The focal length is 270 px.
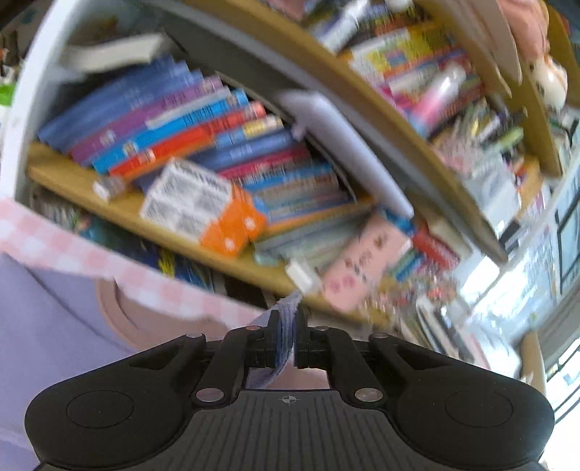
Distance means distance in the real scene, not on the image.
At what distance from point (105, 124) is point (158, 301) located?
245mm

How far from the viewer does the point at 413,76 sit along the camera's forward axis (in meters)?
0.317

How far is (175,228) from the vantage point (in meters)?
0.317

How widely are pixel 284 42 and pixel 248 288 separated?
0.348 meters

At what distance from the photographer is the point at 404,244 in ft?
1.282

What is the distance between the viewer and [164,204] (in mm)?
297

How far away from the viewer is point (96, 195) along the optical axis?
0.890ft

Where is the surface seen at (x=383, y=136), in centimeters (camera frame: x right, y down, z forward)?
(14.9, -18.3, 39.0)

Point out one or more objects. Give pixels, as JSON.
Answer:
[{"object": "cuff", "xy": [288, 315]}]

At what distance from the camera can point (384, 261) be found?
1.298 feet

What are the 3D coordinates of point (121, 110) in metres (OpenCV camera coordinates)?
(-0.220, -0.182, 0.267)

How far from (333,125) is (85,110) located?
0.326 metres

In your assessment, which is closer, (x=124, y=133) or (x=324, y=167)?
(x=124, y=133)

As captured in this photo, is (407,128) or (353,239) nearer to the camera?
(407,128)

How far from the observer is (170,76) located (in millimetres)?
266

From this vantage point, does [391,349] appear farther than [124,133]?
No

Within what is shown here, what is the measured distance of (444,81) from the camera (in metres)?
0.299

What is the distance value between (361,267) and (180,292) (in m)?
0.261
